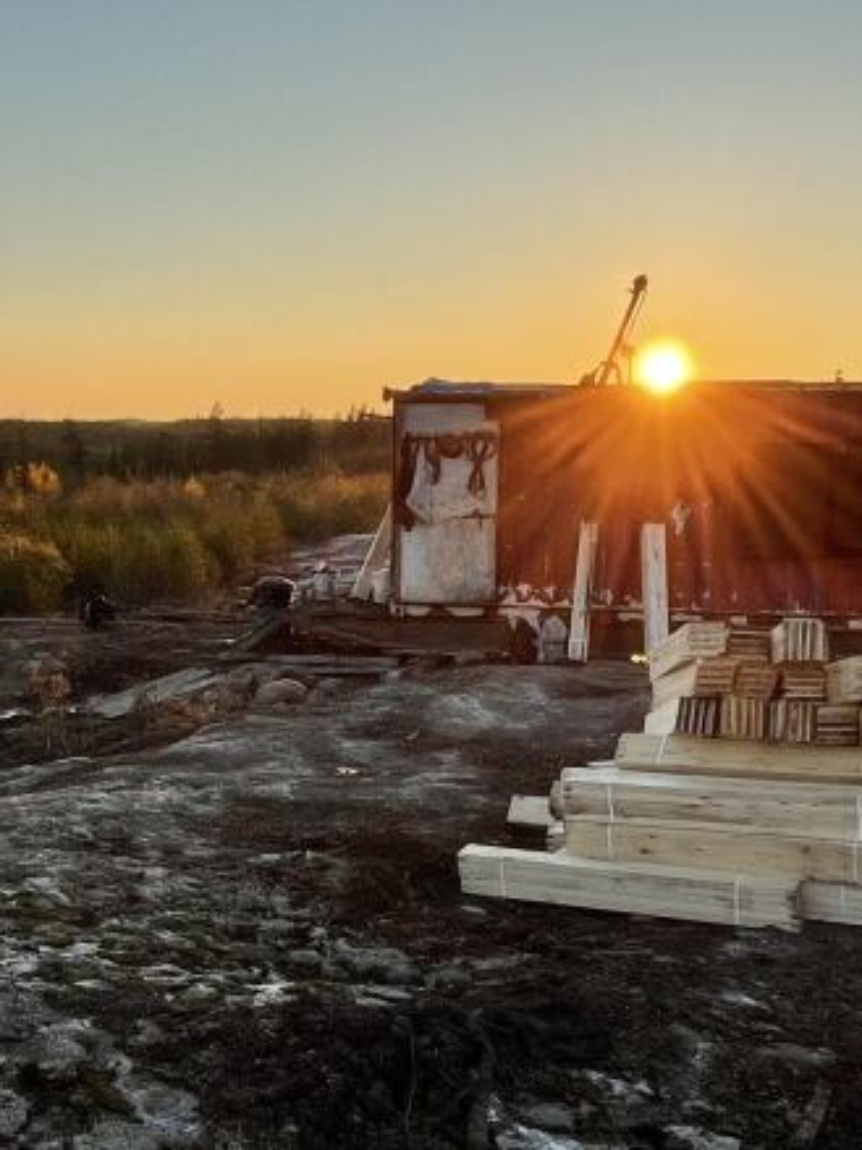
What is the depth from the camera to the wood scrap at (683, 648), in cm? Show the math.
Edges: (647, 662), (729, 630)
True size across the view ≈ 34.2 cm
Apparent size = sqrt((729 - 647)^2 + (662 - 630)^2) = 88 px
Focal length ≈ 1400 px
Distance from the camera = focal length * true size / apparent size = 1400 * 34.2 / 88 = 544.1 cm
